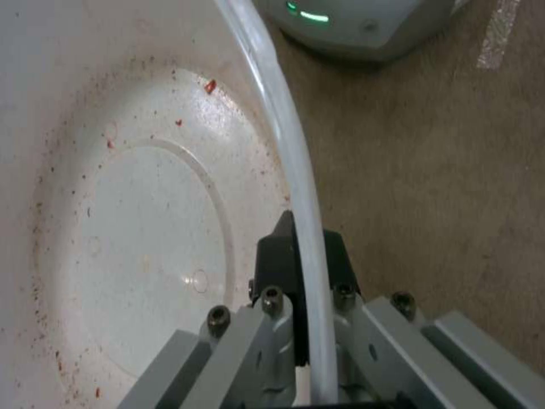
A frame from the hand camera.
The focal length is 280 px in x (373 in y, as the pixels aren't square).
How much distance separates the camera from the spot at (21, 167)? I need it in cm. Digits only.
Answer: 19.0
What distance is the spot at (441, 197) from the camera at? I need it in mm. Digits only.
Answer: 631
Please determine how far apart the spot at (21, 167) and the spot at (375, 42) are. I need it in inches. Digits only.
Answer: 22.4
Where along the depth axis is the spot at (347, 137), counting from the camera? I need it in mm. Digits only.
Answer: 694
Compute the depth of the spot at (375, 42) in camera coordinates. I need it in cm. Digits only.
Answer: 54.8
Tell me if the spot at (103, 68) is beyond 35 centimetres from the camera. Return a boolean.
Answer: False
